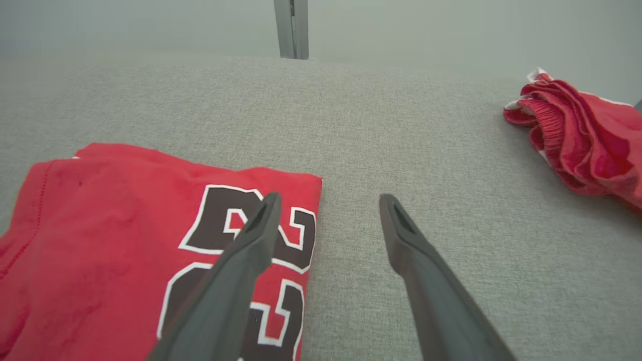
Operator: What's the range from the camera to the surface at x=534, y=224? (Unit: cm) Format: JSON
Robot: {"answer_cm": 18.9}
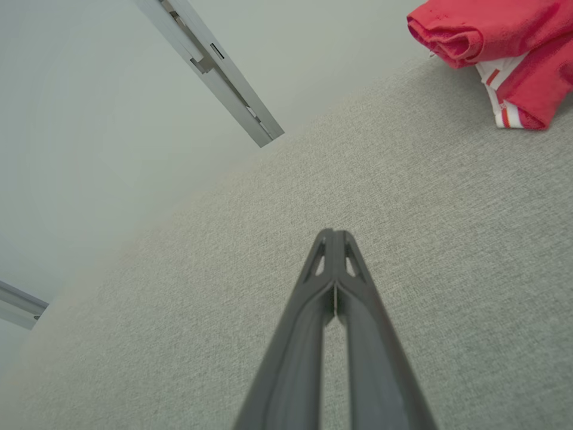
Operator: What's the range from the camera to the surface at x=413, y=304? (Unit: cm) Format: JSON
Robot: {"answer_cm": 15.5}
